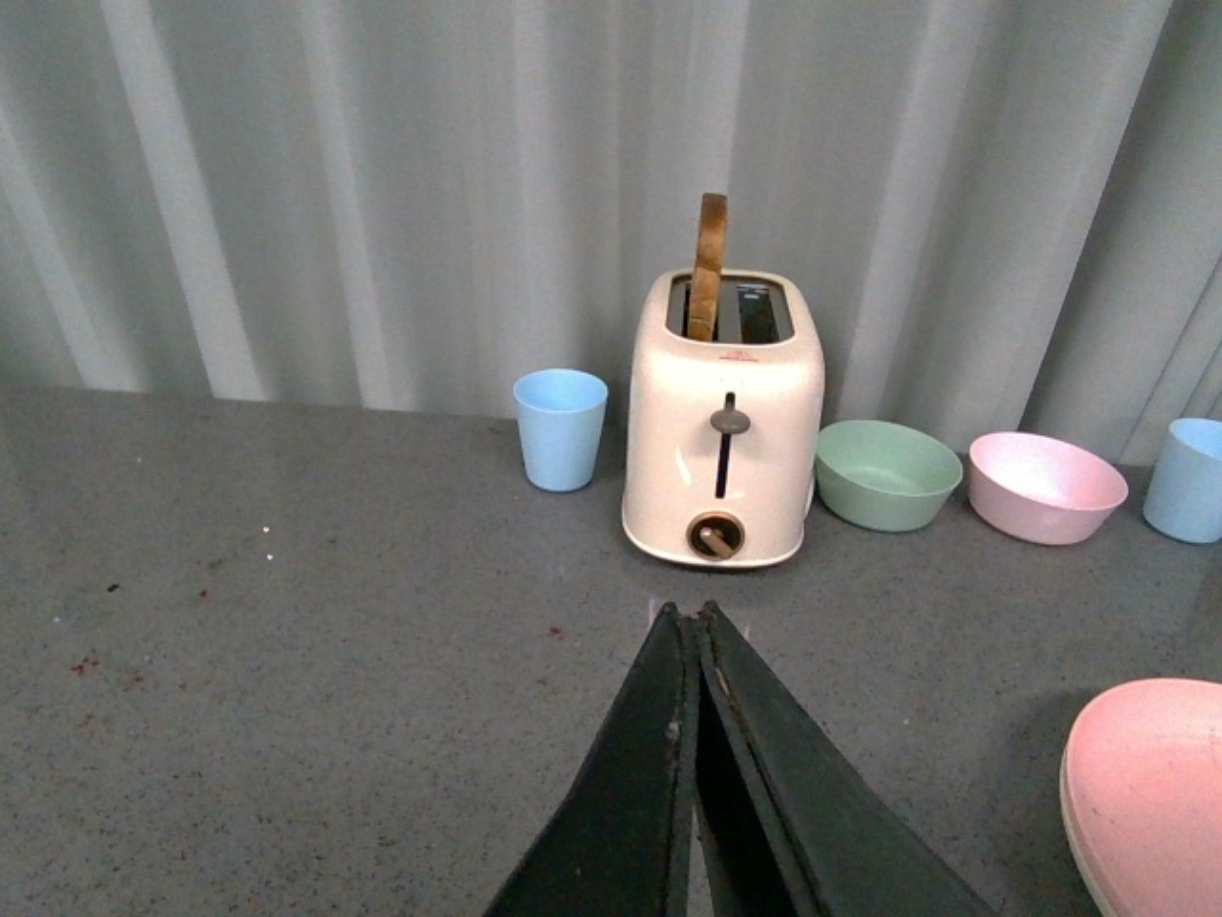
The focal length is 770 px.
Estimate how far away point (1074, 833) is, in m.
0.36
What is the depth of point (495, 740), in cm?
42.8
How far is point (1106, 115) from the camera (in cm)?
53.7
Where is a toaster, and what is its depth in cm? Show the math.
Pixel: (722, 411)
Endpoints: (628, 412), (817, 424)
Apparent size = sqrt((817 - 628)**2 + (424 - 412)**2) = 189 px
Physical size ~ 12.5 cm
Depth = focal length * physical size / apparent size = 770 * 12.5 / 189 = 50.9 cm
